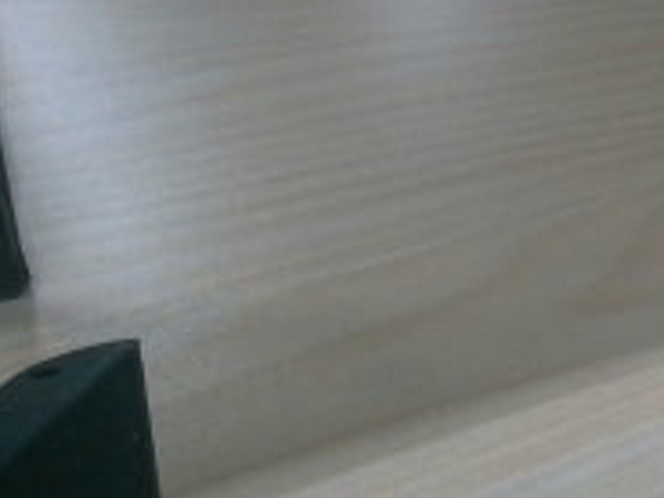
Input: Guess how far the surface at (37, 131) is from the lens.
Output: roughly 8.2 inches
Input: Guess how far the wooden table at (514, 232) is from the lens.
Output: roughly 7.3 inches
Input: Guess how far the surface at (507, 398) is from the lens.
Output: roughly 5.8 inches
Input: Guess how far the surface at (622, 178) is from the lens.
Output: roughly 8.1 inches
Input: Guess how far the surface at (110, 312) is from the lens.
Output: roughly 6.4 inches
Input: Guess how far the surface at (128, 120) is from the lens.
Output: roughly 8.4 inches
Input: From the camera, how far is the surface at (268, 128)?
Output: roughly 8.5 inches
